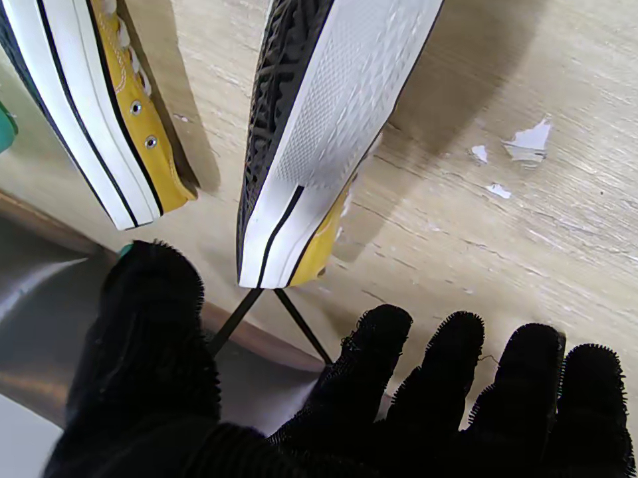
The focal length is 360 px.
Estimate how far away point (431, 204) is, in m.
0.212
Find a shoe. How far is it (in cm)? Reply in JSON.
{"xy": [64, 38], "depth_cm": 17.3}
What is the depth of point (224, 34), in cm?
18.6
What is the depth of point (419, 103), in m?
0.168
